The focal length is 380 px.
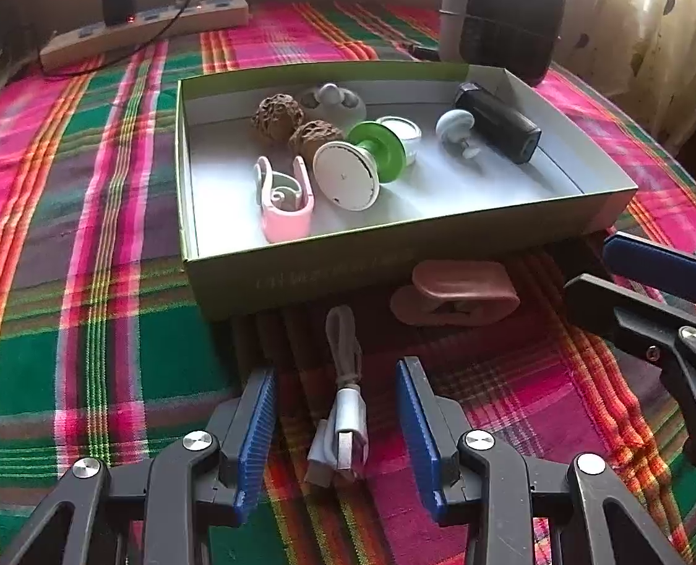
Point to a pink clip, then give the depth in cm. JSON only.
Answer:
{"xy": [455, 290], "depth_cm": 12.9}

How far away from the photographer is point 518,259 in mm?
174

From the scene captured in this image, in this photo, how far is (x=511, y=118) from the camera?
0.210 metres

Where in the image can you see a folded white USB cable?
(343,407)

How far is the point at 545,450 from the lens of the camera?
11.9cm

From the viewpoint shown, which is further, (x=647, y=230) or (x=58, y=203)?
(x=647, y=230)

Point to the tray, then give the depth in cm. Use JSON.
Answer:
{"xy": [399, 253], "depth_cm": 13.7}

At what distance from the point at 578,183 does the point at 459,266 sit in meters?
0.151

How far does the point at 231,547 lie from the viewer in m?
0.092

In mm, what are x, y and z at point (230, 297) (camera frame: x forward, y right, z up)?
(124, -39, -5)

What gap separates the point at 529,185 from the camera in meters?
0.212

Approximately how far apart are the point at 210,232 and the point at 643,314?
0.554 feet

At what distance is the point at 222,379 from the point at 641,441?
0.584 feet

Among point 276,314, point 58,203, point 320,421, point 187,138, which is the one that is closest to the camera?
point 320,421

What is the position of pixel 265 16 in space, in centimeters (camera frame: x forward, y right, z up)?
(38.2, -10.0, 33.0)

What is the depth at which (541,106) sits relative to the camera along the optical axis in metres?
0.227

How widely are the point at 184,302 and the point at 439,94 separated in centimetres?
22.6

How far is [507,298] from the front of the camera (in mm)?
134

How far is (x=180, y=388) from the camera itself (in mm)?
120

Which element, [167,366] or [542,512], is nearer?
[542,512]
